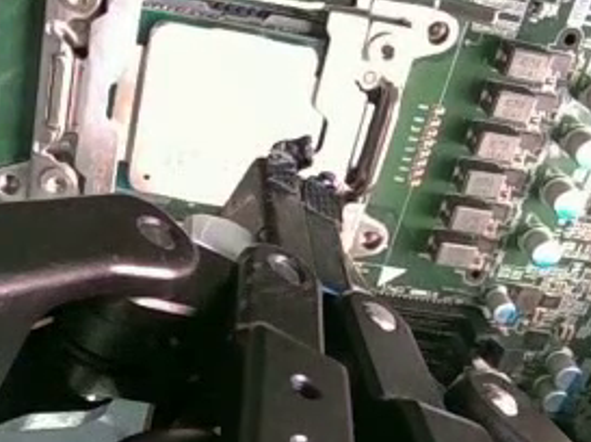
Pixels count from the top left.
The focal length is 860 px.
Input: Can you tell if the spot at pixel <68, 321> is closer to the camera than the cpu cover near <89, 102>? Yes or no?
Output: yes
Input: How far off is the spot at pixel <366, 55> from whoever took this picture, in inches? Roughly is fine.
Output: 8in.
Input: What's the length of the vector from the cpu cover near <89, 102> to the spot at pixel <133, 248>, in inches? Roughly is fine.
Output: I get 4in.
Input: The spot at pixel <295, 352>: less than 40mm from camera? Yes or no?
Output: no
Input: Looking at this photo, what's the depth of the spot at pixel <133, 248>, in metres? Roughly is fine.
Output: I'd say 0.11m.
